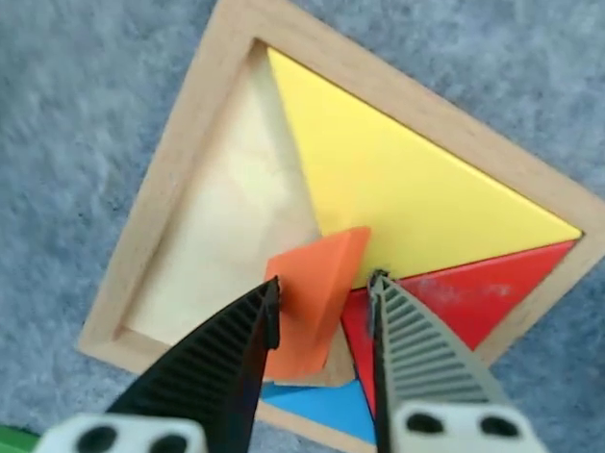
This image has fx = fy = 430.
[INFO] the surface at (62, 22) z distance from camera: 10 cm
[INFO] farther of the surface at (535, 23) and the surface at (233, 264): the surface at (233, 264)
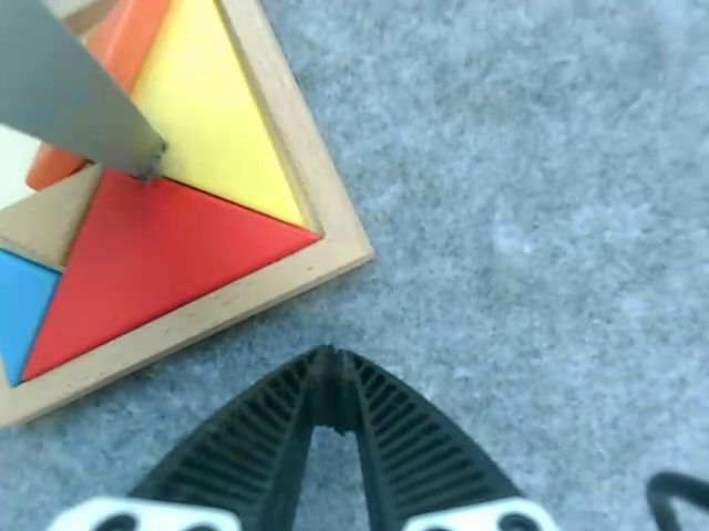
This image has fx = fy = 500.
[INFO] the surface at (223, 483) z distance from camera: 8 cm
